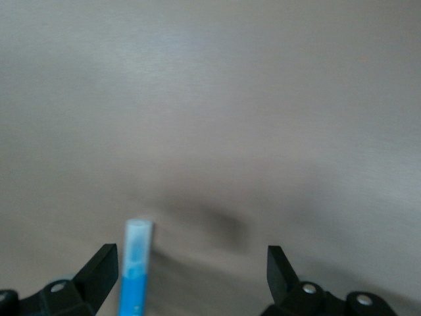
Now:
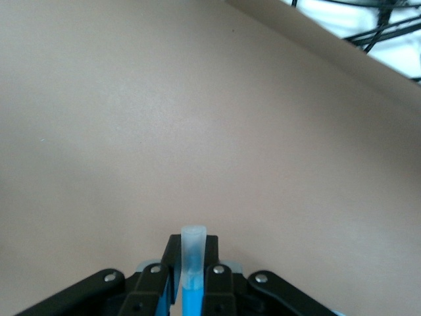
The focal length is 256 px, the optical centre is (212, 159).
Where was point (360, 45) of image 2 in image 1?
out of view
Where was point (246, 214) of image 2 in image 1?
[283, 147]
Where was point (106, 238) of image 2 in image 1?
[21, 221]
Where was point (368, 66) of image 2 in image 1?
out of view
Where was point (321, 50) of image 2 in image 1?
out of view
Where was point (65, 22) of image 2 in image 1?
out of view
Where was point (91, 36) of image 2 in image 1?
out of view
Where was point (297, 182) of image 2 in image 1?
[391, 66]
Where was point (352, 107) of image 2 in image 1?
out of view
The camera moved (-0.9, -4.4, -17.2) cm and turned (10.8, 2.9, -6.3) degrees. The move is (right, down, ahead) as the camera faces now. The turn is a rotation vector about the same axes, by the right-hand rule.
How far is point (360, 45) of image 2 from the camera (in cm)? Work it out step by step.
Match in image 1: out of view, so can't triangulate
Depth by eye: about 35.5 cm
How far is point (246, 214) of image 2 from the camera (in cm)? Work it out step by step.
Match in image 1: (283, 147)
Lens distortion: small
Without the rotation = (283, 147) rotated by (-10.8, -2.9, 6.3) degrees = (268, 202)
Shift in x = 268 - 246 = 22 px
Pixels from centre = 268 - 212 = 56 px
Depth = (focal length * move right - pixels from centre * move ahead) / shift = (256 * (-0.9) - 56 * (-17.2)) / 22 = (-230.4 - (-963.2)) / 22 = 732.8 / 22 = 33.3 cm
